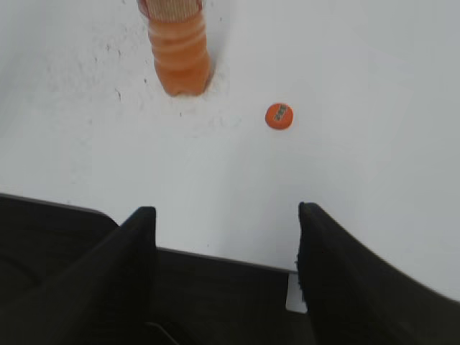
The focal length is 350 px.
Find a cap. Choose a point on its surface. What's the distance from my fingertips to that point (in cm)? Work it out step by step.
Where the fingertips would meet: at (228, 233), depth ≈ 12.1 cm
Cap: at (278, 116), depth ≈ 36.8 cm
Ahead = object depth - fingertip depth = 36.8 - 12.1 = 24.7 cm
Right of the fingertips ≈ 5.0 cm
Down from the fingertips ≈ -7.1 cm
Total distance = sqrt(ahead^2 + right^2 + down^2) = sqrt(24.7^2 + 5.0^2 + (-7.1)^2) = 26.2 cm
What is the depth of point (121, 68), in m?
0.406
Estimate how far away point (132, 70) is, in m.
0.405
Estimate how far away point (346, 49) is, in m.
0.423
